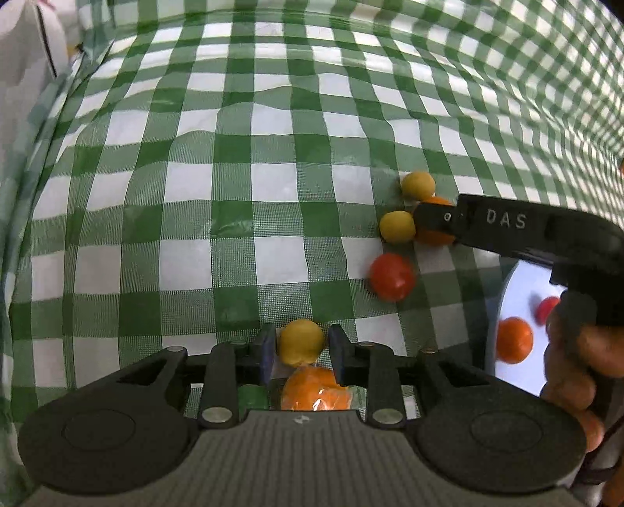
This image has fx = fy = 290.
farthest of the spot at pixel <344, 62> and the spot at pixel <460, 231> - the spot at pixel <344, 62>
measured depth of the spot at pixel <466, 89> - 29.7 cm
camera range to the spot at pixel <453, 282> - 21.1 cm
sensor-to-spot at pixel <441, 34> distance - 29.9 cm
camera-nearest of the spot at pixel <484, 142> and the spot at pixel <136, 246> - the spot at pixel <136, 246>
